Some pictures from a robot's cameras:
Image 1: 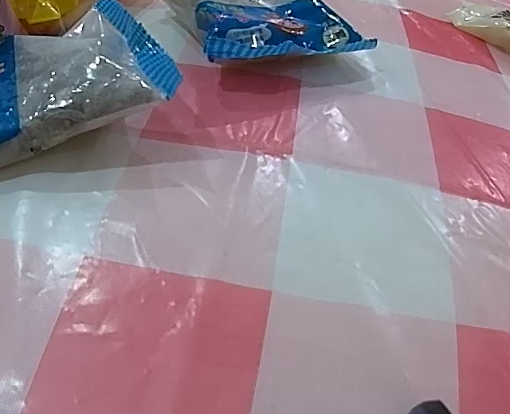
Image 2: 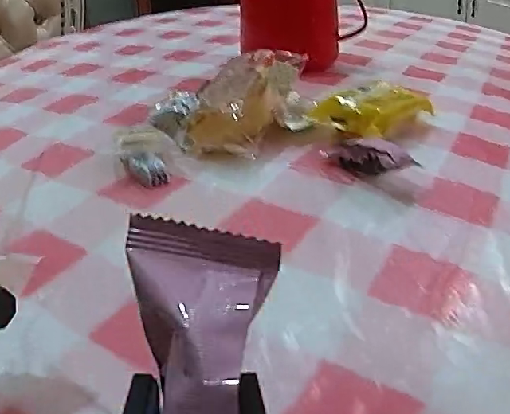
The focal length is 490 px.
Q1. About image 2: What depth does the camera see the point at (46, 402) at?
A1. ~0.207 meters

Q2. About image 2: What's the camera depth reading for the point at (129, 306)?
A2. ~0.266 meters

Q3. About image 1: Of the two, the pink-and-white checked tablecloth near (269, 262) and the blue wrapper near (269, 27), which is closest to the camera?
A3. the pink-and-white checked tablecloth

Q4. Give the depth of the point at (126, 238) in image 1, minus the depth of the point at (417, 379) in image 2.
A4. -0.074 meters

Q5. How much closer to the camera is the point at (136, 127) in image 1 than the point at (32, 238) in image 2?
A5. 0.146 meters

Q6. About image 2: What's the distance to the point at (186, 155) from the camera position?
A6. ~0.426 meters

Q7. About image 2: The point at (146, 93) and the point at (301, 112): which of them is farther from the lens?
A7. the point at (146, 93)

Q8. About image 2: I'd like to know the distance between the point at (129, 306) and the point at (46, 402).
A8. ~0.076 meters

